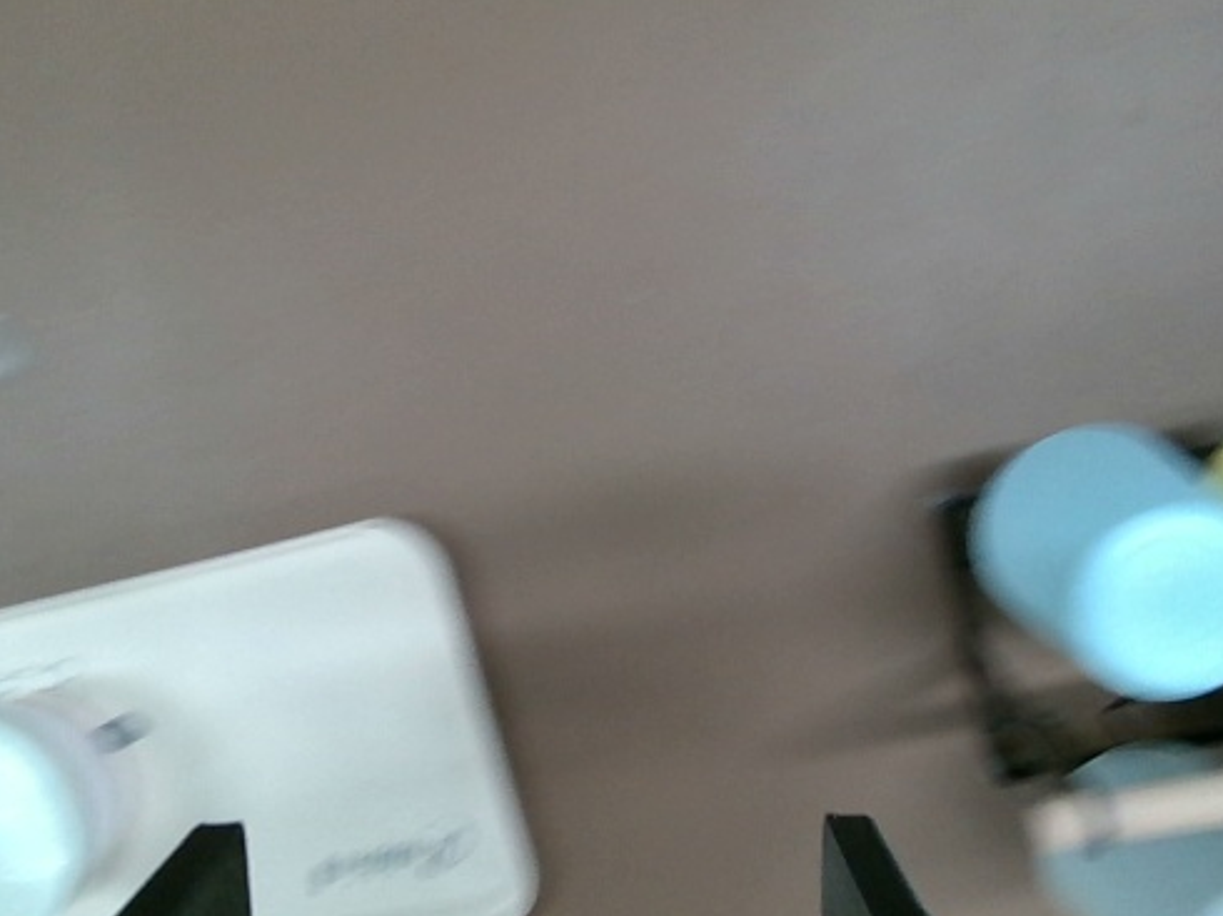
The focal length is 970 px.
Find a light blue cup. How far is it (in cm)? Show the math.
Location: (1106, 545)
Endpoints: (1061, 647), (1204, 480)
Span in pixels = √((1204 - 1061)² + (647 - 480)²) = 220 px
Real span ≈ 6.4 cm
Distance = focal length × real span / span in pixels = 970 × 6.4 / 220 = 28.2 cm
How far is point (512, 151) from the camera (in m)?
0.435
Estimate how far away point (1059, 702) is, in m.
0.429
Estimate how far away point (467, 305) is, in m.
0.448
